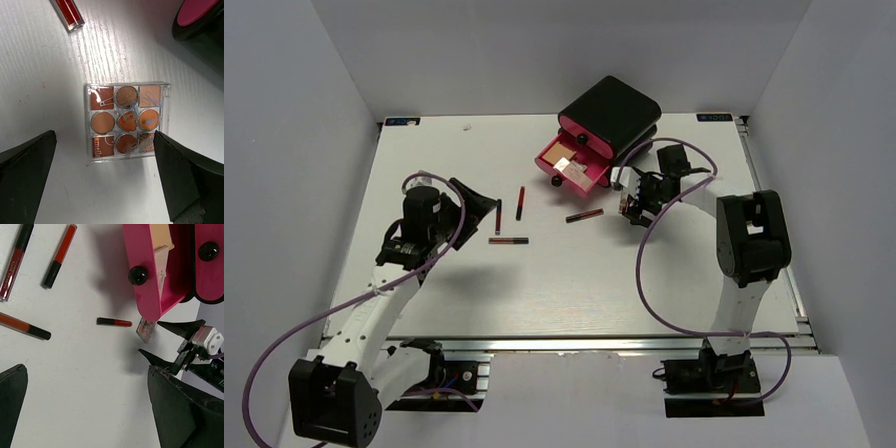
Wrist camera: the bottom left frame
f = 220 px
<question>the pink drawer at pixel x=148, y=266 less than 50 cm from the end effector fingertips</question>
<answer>Yes.</answer>
